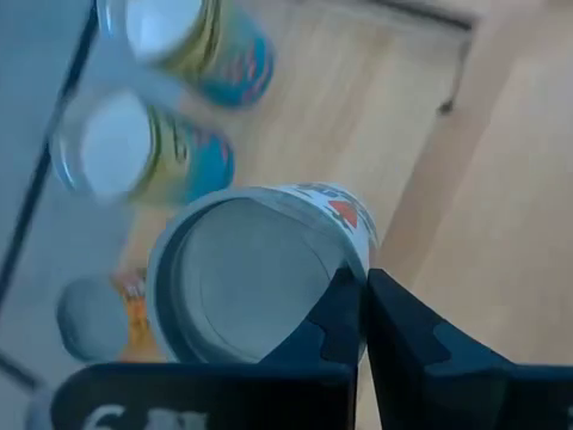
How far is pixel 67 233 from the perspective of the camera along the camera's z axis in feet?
5.560

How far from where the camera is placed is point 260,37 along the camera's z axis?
279 millimetres

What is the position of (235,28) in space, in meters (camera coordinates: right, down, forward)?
(-0.031, -0.116, 0.244)

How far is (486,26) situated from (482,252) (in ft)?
0.765

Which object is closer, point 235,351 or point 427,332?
point 427,332

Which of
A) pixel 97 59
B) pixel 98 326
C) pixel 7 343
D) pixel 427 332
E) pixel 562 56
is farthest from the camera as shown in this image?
pixel 7 343

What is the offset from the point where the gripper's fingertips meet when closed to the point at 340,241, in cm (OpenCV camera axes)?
(-0.6, -1.3, -0.5)

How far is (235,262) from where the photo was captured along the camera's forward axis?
0.122m

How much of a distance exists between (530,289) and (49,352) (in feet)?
6.245

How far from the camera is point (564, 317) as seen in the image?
1.145 ft

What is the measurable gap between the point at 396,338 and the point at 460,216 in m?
0.355

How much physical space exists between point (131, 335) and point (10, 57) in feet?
6.783

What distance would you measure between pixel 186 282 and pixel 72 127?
0.165m

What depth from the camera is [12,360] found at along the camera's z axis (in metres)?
1.781

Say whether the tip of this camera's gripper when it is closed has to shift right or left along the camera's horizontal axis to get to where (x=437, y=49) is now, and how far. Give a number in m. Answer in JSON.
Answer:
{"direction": "right", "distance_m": 0.084}

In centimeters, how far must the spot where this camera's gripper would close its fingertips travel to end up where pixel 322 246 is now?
1.6

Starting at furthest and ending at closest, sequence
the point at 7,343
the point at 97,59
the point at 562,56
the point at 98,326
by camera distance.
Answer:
1. the point at 7,343
2. the point at 97,59
3. the point at 562,56
4. the point at 98,326

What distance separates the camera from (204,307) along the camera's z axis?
0.415 ft

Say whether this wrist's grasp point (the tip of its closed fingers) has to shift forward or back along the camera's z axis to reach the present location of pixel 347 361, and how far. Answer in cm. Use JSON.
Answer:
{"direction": "back", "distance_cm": 5.0}

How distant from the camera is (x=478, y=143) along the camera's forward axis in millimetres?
381

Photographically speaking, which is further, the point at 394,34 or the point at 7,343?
the point at 7,343

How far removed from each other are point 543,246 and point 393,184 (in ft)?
0.679

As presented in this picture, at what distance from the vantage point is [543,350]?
354 millimetres

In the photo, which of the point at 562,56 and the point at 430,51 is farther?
the point at 562,56

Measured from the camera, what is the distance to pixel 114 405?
3.7 cm

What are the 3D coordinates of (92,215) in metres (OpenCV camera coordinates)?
(-0.787, 0.003, 1.651)

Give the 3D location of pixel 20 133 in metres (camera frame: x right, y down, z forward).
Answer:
(-1.157, -0.358, 1.795)
